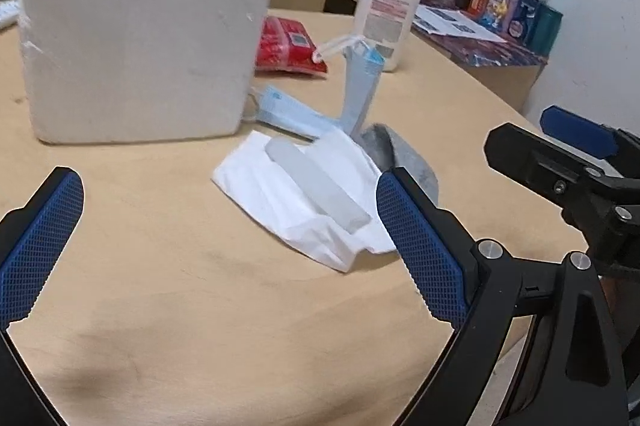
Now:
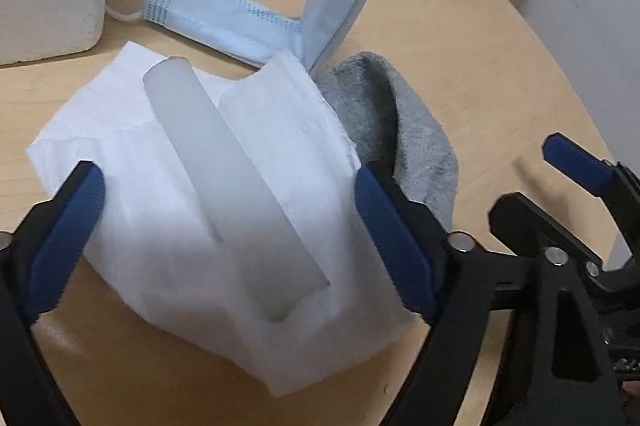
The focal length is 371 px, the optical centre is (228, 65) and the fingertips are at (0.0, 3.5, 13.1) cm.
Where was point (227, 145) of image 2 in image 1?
[313, 168]
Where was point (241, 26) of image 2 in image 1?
[311, 121]
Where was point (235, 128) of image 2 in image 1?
[316, 161]
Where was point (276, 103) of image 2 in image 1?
[333, 149]
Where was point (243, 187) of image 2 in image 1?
[323, 183]
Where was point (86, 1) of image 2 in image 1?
[238, 106]
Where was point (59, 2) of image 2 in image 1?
[223, 105]
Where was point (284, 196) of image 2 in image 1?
[342, 186]
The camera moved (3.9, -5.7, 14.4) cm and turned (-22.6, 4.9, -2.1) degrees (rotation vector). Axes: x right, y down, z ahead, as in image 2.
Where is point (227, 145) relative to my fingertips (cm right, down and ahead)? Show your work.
Match in image 1: (313, 168)
Lens distortion: too large to triangulate
Depth ~ 13.2 cm
Right of the camera = (x - centre x) * depth / focal length = (227 - 228) * 13.2 / 371 = 0.0 cm
Down from the camera = (y - centre y) * depth / focal length = (145 - 65) * 13.2 / 371 = 2.8 cm
Offset = (right, down, depth) - fingertips = (0.0, 2.8, 13.2) - (0.0, 3.5, 13.1) = (0.0, -0.7, 0.1) cm
Between the fingers? yes
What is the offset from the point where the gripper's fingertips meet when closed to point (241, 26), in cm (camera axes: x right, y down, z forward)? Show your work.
Match in image 1: (311, 121)
Lens distortion: too large to triangulate
Depth ~ 18.0 cm
Right of the camera = (x - centre x) * depth / focal length = (241 - 228) * 18.0 / 371 = 0.6 cm
Down from the camera = (y - centre y) * depth / focal length = (26 - 65) * 18.0 / 371 = -1.9 cm
Offset = (right, down, depth) - fingertips = (0.6, -1.9, 18.0) - (0.0, 3.5, 13.1) = (0.6, -5.4, 4.9) cm
Between the fingers? no
